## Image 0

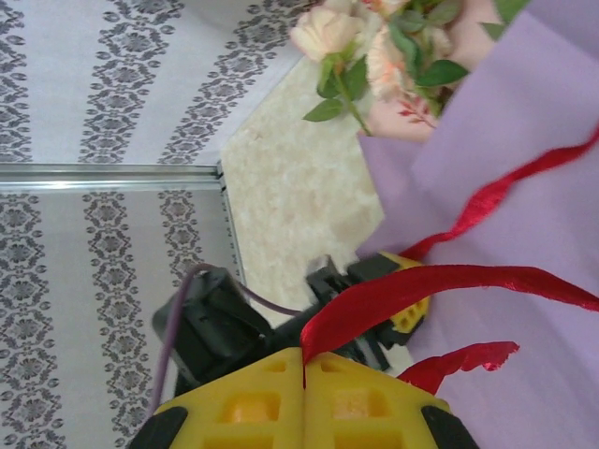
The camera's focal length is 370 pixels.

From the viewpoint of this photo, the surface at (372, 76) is 34.0 cm away.
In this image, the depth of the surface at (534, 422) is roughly 27.6 cm.
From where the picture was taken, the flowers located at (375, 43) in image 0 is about 33.0 cm away.
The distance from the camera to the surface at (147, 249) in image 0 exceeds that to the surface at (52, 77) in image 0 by 26.9 cm.
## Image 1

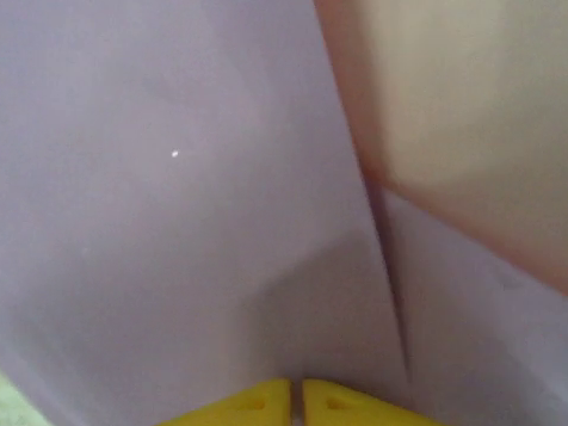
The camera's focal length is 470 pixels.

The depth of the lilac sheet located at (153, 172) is 9.5 cm.
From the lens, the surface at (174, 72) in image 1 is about 8.4 cm away.
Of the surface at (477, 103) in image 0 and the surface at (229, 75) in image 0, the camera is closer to the surface at (477, 103) in image 0.
